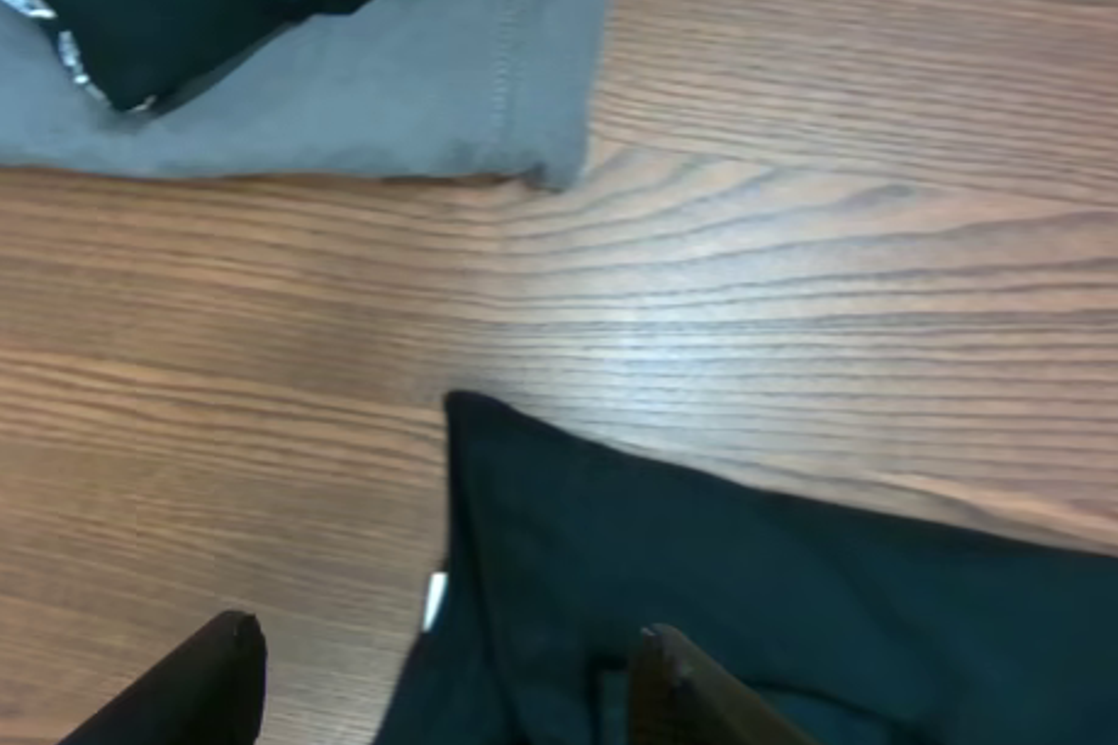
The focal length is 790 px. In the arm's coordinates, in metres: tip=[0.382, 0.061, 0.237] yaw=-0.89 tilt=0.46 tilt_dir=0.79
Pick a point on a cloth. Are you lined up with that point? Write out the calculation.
Cloth: at (997, 668)
Spot straight below the gripper: (476, 456)
Error right in the picture: about 0.213 m
Error up in the picture: about -0.081 m
Picture right, in the arm's axes = (cos(yaw), sin(yaw)) = (cos(-0.89), sin(-0.89)) = (0.629, -0.777)
Picture up, in the arm's axes = (-sin(yaw), cos(yaw)) = (0.777, 0.629)
Move = error right * picture right + error up * picture up = 0.213 * (0.629, -0.777) + (-0.081) * (0.777, 0.629) = (0.071, -0.216) m
Goal = tip + move = (0.382, 0.061) + (0.071, -0.216) = (0.453, -0.155) m
Distance to move = sqrt(0.071^2 + (-0.216)^2) = 0.227 m
Lined up (within 0.02 m)? 0.227 >= 0.02, so no
